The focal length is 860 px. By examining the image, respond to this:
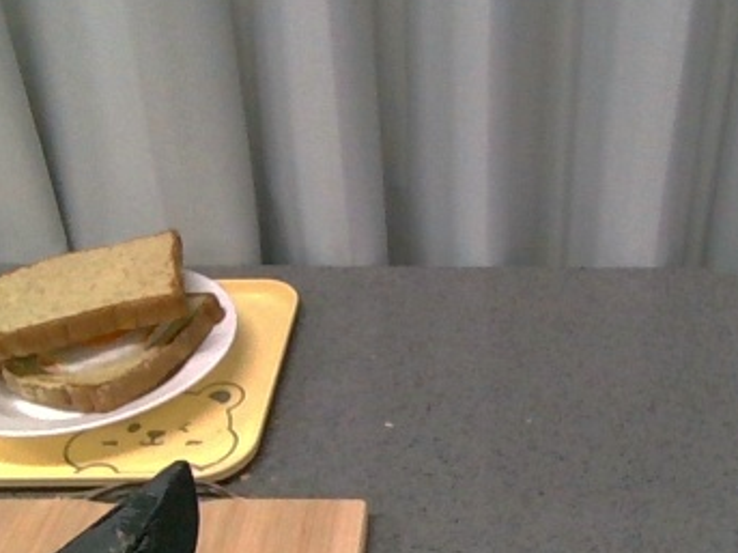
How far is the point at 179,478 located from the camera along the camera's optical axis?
0.10m

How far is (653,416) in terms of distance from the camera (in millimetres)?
542

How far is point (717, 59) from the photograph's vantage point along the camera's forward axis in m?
0.66

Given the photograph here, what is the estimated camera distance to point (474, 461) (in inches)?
20.30

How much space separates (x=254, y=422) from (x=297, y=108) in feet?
0.87

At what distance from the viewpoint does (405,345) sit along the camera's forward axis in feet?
2.09

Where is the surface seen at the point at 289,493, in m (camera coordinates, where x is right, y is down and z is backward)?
(-0.046, 0.127, -0.505)

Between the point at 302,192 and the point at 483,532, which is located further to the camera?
the point at 302,192

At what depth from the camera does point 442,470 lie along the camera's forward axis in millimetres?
512

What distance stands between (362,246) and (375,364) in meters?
0.16

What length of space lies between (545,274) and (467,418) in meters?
0.21

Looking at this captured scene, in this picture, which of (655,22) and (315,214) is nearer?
(655,22)

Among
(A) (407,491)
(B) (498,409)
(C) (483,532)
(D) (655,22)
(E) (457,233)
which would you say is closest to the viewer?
(C) (483,532)

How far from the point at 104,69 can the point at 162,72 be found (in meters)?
0.05

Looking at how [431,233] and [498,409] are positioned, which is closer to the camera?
[498,409]

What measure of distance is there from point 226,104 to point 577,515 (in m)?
0.42

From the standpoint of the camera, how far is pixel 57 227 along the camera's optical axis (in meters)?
0.77

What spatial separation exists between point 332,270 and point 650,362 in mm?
284

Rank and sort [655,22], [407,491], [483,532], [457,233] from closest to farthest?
[483,532] → [407,491] → [655,22] → [457,233]

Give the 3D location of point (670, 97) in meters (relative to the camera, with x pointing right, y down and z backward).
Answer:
(0.234, -0.139, -0.646)

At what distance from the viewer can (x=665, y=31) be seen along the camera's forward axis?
624 millimetres

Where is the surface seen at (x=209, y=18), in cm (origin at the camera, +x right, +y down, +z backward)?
(-11.9, -19.5, -66.7)

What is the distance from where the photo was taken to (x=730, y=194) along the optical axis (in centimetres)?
71.3
